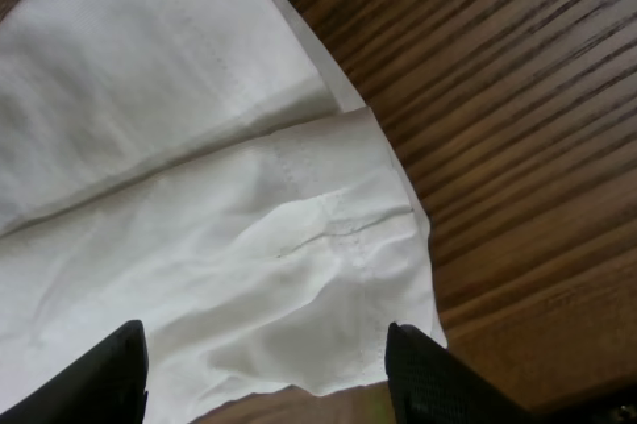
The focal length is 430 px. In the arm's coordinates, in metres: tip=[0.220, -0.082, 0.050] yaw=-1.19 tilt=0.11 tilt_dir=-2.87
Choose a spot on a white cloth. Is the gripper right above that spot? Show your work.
White cloth: at (249, 246)
Going straight down, the gripper lands at: (279, 204)
Offset right in the image ≈ -0.011 m
Offset up in the image ≈ -0.018 m
Image right, in the arm's axes = (cos(yaw), sin(yaw)) = (cos(-1.19), sin(-1.19)) = (0.372, -0.928)
Image up, in the arm's axes = (-sin(yaw), cos(yaw)) = (0.928, 0.372)
Move = offset right × image right + offset up × image up = -0.011 × (0.372, -0.928) + (-0.018) × (0.928, 0.372) = (-0.021, 0.004) m
Target = tip + move = (0.220, -0.082) + (-0.021, 0.004) = (0.199, -0.078) m
Distance to move = √((-0.021)² + 0.004²) = 0.021 m
Lined up (within 0.02 m)? 0.021 ≥ 0.02, so no
